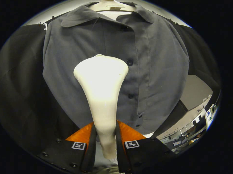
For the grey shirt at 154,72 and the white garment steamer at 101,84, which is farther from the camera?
Probably the grey shirt.
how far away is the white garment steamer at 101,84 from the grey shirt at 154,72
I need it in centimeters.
I get 16.5 centimeters.
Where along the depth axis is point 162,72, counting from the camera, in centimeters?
It's about 21.3 centimeters away.
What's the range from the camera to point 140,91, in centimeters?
Somewhere near 22.6 centimeters.
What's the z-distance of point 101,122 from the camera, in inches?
I'd say 4.3 inches.
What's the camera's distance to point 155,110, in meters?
0.280 meters or so.
